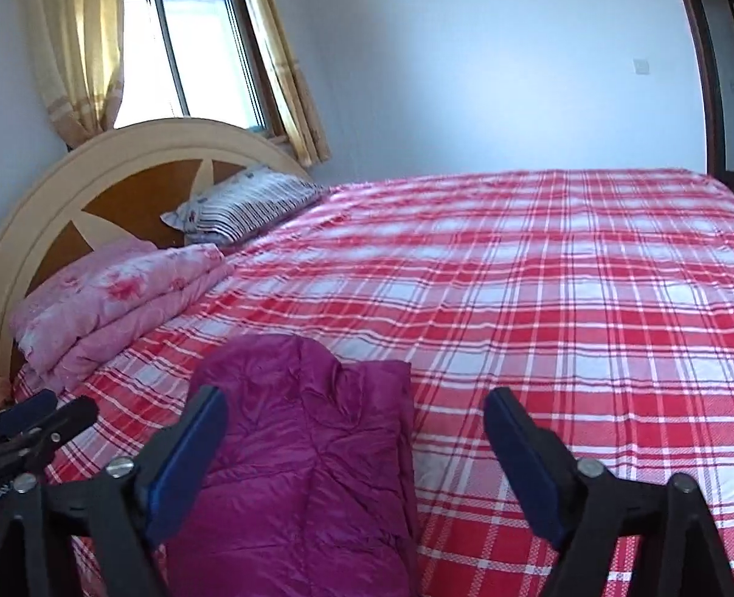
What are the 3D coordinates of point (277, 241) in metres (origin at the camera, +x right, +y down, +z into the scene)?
(-0.260, -0.166, 1.056)

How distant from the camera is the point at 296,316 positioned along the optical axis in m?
0.631

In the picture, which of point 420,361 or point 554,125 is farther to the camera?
point 554,125

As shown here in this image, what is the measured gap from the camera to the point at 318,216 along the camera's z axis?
4.051 ft

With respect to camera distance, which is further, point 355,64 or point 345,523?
point 355,64

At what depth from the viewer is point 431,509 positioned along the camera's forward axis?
0.901 ft

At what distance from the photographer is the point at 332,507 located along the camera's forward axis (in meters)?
0.235

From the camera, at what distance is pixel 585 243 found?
2.018 feet

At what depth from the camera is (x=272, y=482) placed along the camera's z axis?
0.856ft

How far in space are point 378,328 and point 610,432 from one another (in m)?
0.348

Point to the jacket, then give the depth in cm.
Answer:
(303, 485), 25.6 cm

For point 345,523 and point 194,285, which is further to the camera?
point 194,285

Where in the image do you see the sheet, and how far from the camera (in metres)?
(607, 333), 0.399 metres

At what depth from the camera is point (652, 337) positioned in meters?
0.365

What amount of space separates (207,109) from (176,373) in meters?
1.473

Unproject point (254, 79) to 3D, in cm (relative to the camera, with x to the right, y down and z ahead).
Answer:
(-59.2, -117.1, 168.0)

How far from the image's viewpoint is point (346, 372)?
37.8 cm

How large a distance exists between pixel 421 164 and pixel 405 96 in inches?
17.80

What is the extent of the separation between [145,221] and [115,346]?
2.163 feet
